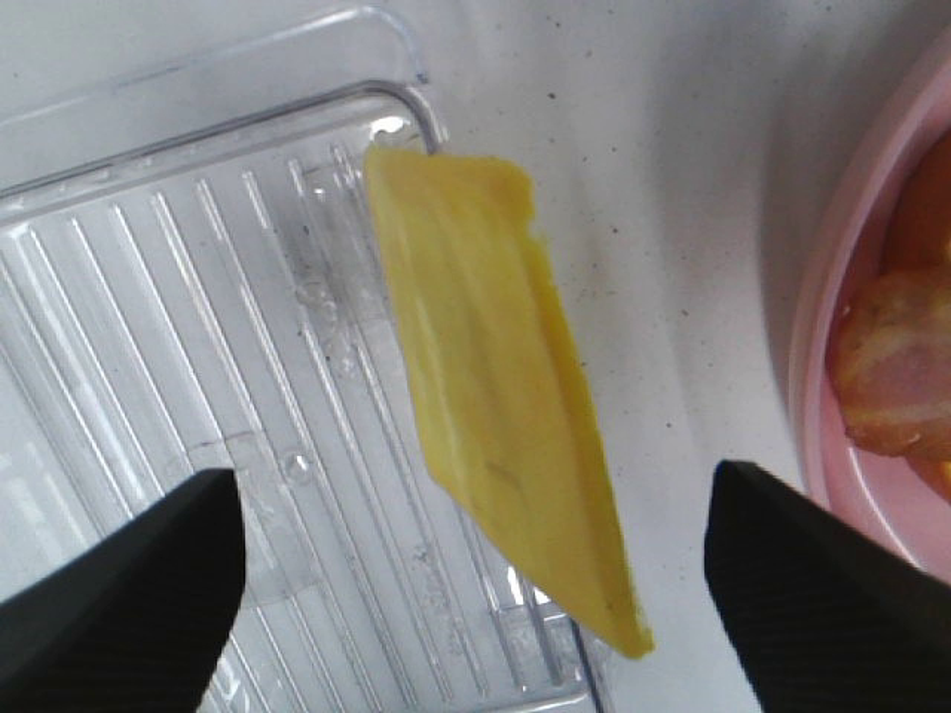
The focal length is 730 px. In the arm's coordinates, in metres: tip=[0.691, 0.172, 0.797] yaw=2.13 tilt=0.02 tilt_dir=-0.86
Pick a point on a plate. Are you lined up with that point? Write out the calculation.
Plate: at (872, 490)
Spot straight below the gripper: (473, 453)
Offset right in the picture ≈ 0.093 m
Offset up in the picture ≈ -0.023 m
Picture right, in the arm's axes = (cos(yaw), sin(yaw)) = (cos(2.13), sin(2.13)) = (-0.531, 0.848)
Picture up, in the arm's axes = (-sin(yaw), cos(yaw)) = (-0.848, -0.531)
Move = offset right × picture right + offset up × picture up = 0.093 × (-0.531, 0.848) + (-0.023) × (-0.848, -0.531) = (-0.030, 0.091) m
Target = tip + move = (0.691, 0.172) + (-0.030, 0.091) = (0.661, 0.263) m
Distance to move = √((-0.030)² + 0.091²) = 0.096 m
Lined up (within 0.02 m)? 0.096 ≥ 0.02, so no
